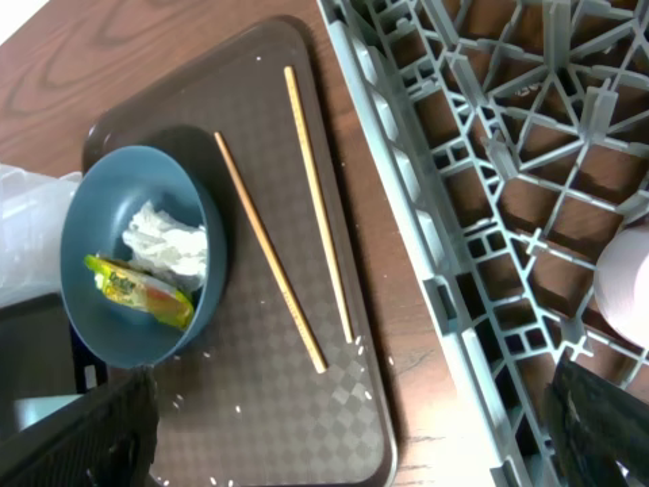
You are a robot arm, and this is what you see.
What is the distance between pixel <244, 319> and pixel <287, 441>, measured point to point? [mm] That's roughly 109 mm.
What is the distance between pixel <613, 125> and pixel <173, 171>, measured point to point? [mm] That's roughly 343 mm.
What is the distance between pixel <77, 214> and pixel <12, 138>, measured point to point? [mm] That's roughly 246 mm.
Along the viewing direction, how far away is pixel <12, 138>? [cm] Maybe 59.0 cm.
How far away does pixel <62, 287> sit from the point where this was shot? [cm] The depth is 44.3 cm.
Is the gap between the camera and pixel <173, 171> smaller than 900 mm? yep
